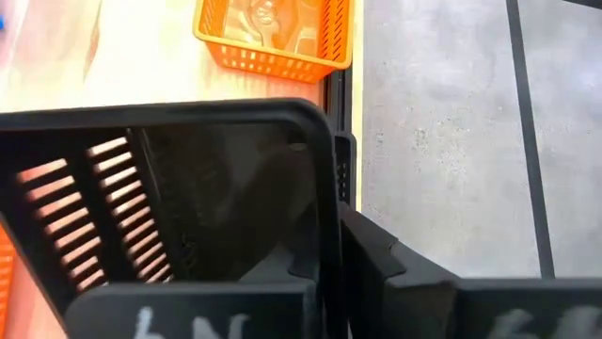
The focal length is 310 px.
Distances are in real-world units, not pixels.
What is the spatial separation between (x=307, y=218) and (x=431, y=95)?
1175 mm

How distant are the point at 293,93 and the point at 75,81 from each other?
0.170 meters

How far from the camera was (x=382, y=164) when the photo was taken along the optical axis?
39.88 inches

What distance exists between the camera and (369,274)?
71mm

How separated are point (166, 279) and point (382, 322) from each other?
0.509 feet

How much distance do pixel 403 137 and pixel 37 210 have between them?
105.6 cm

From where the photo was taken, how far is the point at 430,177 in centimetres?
104.8

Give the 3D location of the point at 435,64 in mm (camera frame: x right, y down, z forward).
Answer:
(522, -405, 1159)

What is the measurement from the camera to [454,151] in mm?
1095

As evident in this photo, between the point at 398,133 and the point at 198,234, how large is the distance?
38.51 inches

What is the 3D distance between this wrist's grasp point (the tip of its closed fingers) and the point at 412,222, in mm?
965

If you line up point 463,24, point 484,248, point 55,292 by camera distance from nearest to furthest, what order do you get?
point 55,292
point 484,248
point 463,24

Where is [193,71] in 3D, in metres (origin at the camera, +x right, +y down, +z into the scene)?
(-0.089, -0.083, 0.253)

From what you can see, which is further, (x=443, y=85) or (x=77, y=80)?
(x=443, y=85)

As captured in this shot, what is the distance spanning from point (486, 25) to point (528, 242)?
2.914ft

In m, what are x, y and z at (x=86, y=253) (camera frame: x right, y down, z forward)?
(-0.097, 0.038, 0.137)

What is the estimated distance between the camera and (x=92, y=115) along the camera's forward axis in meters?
0.086

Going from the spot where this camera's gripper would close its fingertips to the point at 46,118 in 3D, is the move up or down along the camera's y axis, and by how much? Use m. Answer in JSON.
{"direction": "up", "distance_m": 0.034}

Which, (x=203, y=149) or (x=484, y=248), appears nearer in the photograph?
(x=203, y=149)

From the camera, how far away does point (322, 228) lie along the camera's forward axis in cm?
7.8

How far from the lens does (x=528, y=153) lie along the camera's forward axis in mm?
1178

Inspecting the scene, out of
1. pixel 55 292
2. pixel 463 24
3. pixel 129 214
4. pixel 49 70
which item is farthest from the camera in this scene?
pixel 463 24

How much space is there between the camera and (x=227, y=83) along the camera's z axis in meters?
0.258

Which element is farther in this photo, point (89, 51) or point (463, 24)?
point (463, 24)

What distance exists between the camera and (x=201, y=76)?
0.254m

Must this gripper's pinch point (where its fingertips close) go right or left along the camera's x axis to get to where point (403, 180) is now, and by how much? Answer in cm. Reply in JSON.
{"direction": "right", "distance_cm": 33.9}

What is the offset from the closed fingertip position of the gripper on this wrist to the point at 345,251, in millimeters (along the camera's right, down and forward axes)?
(3, 5, -20)
